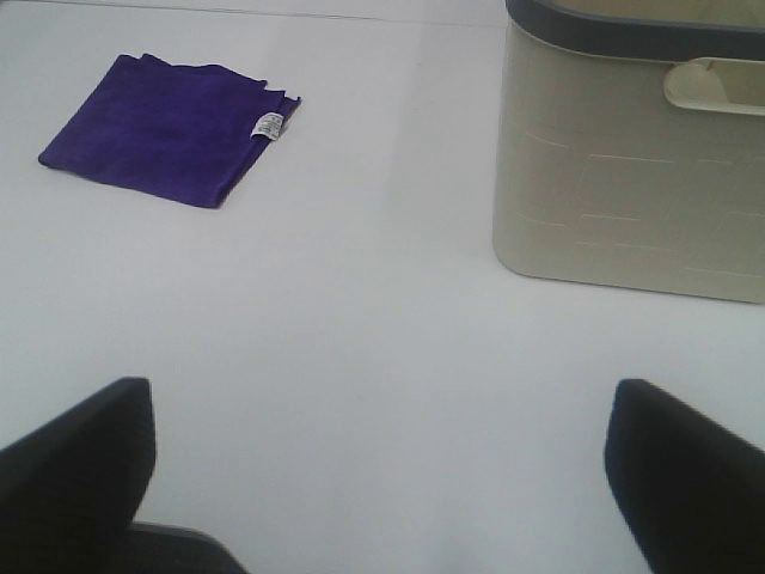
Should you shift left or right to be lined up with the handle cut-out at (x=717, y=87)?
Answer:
right
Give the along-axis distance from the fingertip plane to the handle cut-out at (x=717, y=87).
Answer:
~9 in
